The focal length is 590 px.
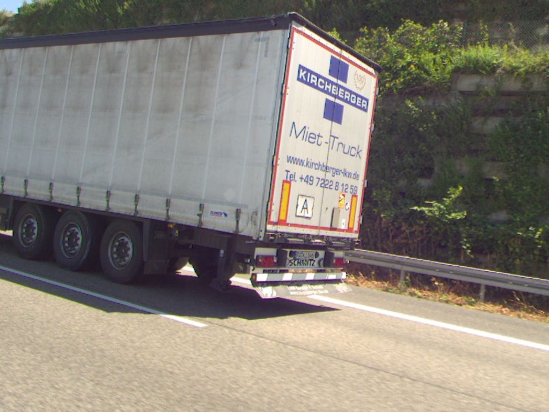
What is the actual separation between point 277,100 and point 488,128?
399 inches

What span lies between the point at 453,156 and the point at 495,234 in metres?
3.25

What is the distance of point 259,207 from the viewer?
8001 millimetres

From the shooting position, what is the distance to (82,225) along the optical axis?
34.9 feet

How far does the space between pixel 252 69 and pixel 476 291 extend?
975 cm

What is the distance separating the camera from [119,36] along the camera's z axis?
33.4ft

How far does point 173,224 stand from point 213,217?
818 millimetres

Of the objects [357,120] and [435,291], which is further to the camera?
[435,291]

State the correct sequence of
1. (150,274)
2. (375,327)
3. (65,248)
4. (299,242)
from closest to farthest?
(299,242)
(375,327)
(150,274)
(65,248)

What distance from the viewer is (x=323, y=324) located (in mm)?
8308

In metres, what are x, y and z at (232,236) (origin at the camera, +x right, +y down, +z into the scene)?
(-0.62, 0.45, 9.09)

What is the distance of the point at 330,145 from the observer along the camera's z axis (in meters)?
7.49

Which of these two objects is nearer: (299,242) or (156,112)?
(299,242)

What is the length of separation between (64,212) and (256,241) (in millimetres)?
3918

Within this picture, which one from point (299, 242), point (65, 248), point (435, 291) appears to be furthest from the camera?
point (435, 291)

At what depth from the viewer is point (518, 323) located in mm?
10699

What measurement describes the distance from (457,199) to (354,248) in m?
8.87

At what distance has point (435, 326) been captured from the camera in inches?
379

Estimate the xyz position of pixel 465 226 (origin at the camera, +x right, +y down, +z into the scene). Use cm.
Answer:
(517, 55, 1538)

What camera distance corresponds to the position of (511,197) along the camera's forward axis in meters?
15.1

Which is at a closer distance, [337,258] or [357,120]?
[357,120]

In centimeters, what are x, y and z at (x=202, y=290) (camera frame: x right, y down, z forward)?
(-119, 139, 1020)

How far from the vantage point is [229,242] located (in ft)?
29.0
